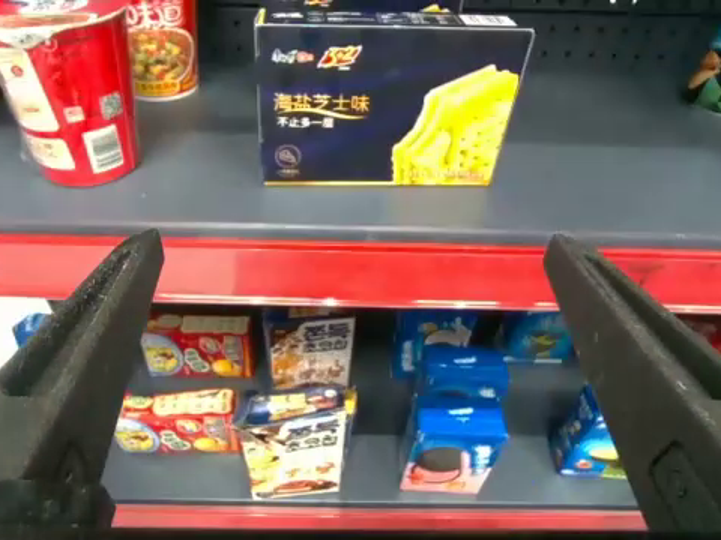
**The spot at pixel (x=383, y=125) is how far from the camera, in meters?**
It's roughly 0.313 m from the lens.

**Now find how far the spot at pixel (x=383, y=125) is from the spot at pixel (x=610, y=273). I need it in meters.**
I get 0.225 m.

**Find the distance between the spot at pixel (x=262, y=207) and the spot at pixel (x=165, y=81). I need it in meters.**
That's roughly 0.187 m.

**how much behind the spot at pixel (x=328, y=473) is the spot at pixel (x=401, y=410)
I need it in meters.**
0.123 m more distance.

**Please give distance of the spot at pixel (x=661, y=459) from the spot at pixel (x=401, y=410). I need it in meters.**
0.616 m

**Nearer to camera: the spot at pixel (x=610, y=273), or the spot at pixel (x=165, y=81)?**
The closer one is the spot at pixel (x=610, y=273).

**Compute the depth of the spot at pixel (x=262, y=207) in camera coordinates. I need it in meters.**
Maybe 0.312 m.

